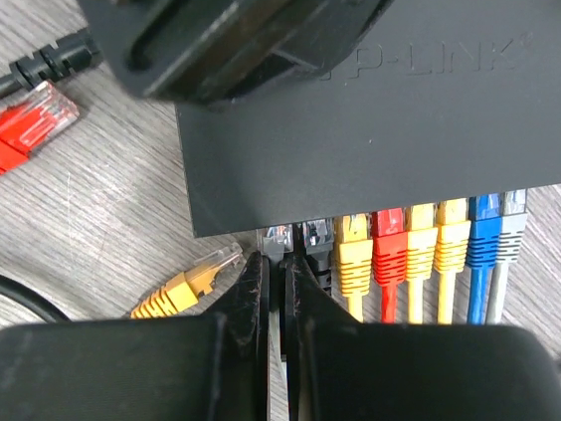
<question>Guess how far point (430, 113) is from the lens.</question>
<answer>about 0.134 m</answer>
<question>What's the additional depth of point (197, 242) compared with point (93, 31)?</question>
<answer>about 0.097 m</answer>
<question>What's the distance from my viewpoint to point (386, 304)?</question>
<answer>about 0.160 m</answer>
